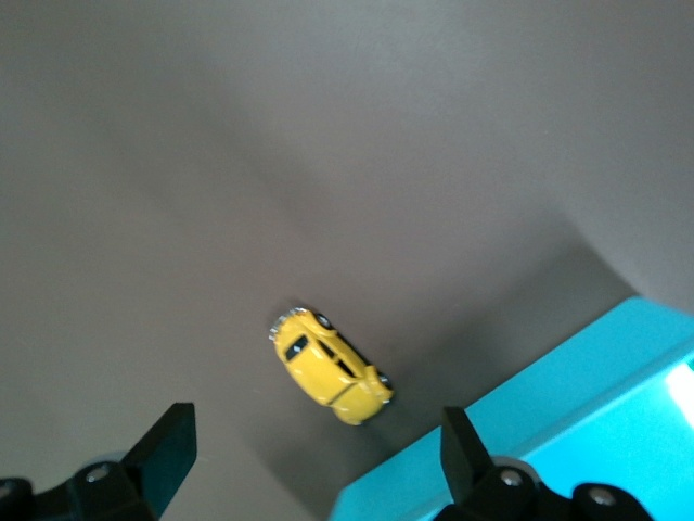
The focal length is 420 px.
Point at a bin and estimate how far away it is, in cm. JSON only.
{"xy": [541, 433], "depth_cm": 24.7}
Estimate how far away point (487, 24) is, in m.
0.281
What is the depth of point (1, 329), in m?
0.404
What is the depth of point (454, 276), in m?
0.321
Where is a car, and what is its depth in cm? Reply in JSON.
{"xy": [331, 366], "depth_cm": 31.9}
